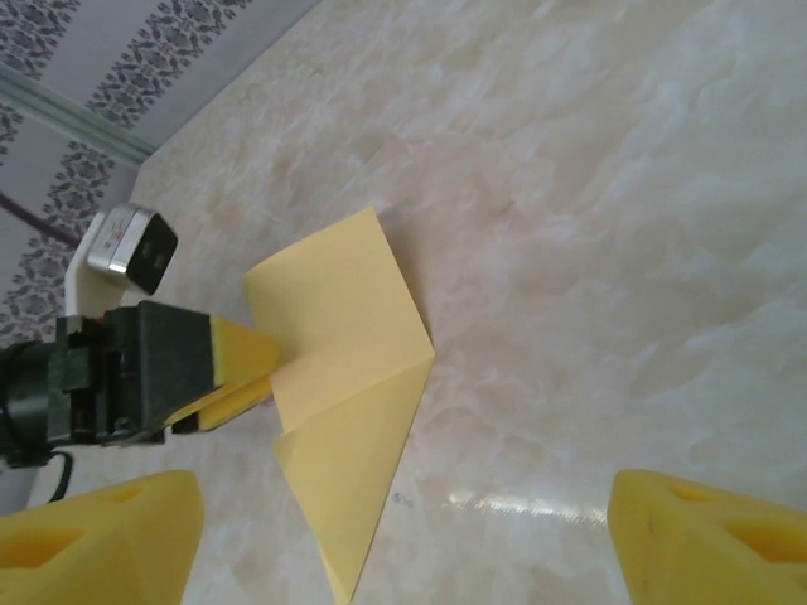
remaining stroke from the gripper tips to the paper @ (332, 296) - 0.187 m
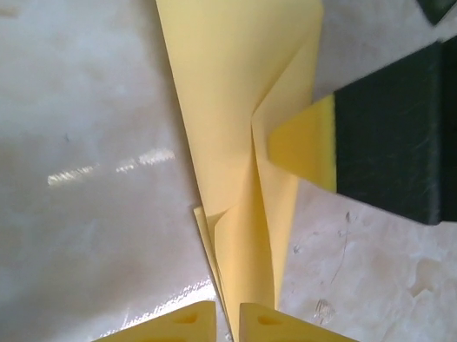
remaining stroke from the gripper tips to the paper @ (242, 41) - 0.104 m
